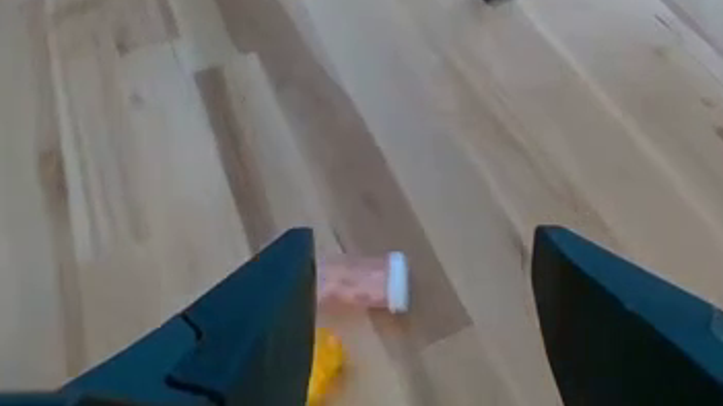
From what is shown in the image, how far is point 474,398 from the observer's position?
0.990ft

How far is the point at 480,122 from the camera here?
38.9 cm

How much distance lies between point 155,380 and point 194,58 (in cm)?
40.5

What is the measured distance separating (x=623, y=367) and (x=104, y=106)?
403 millimetres

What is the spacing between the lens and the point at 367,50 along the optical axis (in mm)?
432

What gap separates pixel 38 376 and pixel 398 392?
0.560 ft

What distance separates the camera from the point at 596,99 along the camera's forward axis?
0.392 meters

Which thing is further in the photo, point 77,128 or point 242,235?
point 77,128

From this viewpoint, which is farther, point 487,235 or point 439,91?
point 439,91

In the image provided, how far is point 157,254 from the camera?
1.175 feet

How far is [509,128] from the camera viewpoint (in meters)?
0.386

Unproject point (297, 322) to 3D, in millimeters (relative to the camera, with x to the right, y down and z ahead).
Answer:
(-8, 15, 88)

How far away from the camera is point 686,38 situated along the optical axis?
0.413 meters

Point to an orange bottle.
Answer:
(322, 367)

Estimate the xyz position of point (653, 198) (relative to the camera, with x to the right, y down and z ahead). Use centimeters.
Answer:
(15.4, -0.2, 35.0)

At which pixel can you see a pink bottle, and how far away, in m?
(363,281), 0.329 m

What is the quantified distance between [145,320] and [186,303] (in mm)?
21

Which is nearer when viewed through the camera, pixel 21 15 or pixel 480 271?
pixel 480 271

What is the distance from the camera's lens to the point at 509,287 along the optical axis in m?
0.330
